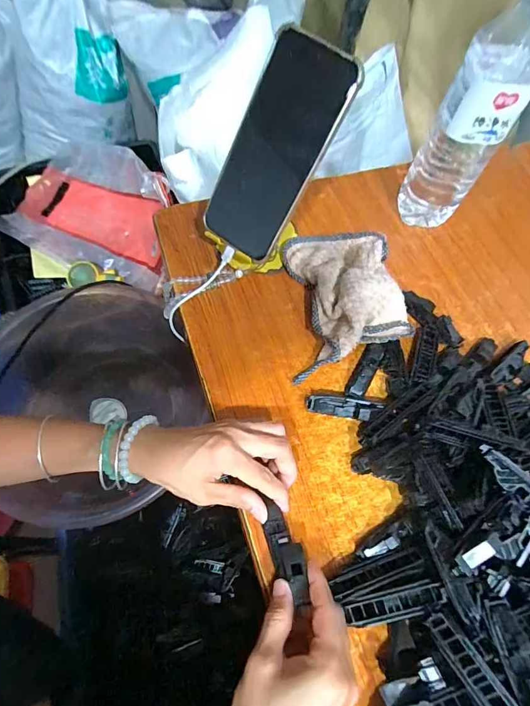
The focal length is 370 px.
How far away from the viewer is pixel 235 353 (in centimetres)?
37.6

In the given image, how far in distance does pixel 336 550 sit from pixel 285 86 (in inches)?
15.32

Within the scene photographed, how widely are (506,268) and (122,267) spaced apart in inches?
27.05

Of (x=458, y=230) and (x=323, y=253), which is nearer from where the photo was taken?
(x=323, y=253)

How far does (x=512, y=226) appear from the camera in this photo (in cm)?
51.6

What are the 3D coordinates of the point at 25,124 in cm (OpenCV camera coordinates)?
(-60.7, -56.2, 97.3)

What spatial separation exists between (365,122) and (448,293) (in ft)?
1.383

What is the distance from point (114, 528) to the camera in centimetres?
55.1

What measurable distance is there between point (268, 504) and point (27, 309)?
53.1 centimetres

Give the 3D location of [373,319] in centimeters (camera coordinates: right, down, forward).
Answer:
(10.6, -2.9, 38.8)

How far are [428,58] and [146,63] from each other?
1.911ft

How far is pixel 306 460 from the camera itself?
325mm

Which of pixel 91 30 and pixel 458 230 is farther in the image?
pixel 91 30

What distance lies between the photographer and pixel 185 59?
0.845m

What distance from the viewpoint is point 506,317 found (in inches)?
17.16

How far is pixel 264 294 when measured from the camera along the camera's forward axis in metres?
0.417

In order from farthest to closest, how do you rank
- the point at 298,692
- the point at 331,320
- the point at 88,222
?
the point at 88,222 → the point at 331,320 → the point at 298,692

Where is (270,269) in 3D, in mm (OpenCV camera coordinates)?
(3, -89, 432)

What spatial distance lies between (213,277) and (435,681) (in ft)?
1.264

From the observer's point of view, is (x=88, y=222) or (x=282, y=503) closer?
(x=282, y=503)

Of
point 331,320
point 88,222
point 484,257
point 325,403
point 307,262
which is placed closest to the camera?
point 325,403

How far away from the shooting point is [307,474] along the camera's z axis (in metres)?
0.319

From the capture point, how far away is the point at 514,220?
522 mm
